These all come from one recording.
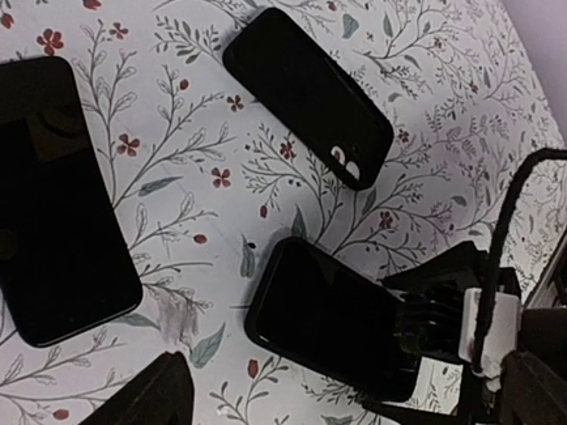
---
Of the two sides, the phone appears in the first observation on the left.
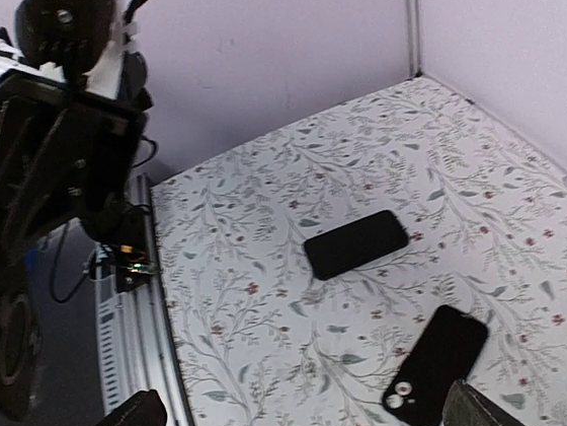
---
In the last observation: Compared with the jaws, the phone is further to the right in the image.
